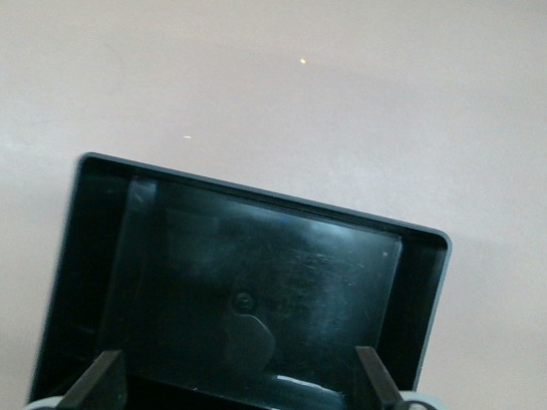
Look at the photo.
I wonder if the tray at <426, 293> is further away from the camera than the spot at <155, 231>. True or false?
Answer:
False
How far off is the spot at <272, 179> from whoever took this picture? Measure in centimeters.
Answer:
41.0
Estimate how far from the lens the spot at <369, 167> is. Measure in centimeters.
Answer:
40.4
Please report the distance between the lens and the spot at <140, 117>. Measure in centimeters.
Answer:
41.7
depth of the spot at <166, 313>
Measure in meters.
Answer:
0.396
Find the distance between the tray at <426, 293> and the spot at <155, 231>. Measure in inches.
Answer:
10.4
